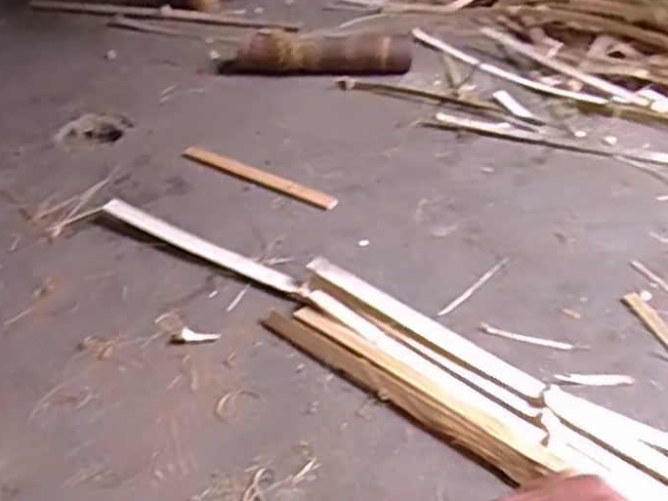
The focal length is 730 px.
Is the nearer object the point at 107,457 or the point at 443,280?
the point at 107,457

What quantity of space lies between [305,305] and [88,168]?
502 mm

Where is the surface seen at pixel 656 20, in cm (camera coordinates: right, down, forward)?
(63.0, -44.8, 141.9)

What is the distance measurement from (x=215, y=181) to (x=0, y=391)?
0.48m

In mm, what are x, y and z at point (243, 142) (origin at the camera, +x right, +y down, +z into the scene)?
(-158, -189, 1269)

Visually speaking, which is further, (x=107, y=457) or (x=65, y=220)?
(x=65, y=220)

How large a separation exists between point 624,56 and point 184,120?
853mm

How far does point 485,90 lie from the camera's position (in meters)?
1.39

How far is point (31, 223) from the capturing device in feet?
3.65

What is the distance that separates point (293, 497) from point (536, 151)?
2.396 ft

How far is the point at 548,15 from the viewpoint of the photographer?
1.50 m

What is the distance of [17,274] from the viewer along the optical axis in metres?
1.02

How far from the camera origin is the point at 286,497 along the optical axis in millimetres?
761

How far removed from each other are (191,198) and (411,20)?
725mm

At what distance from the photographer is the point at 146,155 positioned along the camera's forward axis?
123.9 cm

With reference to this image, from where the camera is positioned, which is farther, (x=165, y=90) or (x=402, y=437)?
(x=165, y=90)

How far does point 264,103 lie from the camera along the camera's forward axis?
1.35m

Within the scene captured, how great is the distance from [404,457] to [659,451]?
0.891ft

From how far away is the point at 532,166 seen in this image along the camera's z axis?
119.5 centimetres

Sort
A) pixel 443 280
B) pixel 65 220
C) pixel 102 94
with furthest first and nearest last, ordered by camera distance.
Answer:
pixel 102 94
pixel 65 220
pixel 443 280

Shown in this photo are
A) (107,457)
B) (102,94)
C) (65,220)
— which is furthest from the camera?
(102,94)

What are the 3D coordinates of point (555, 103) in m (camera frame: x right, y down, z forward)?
(0.411, -0.274, 1.349)

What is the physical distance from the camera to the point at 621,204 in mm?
1116
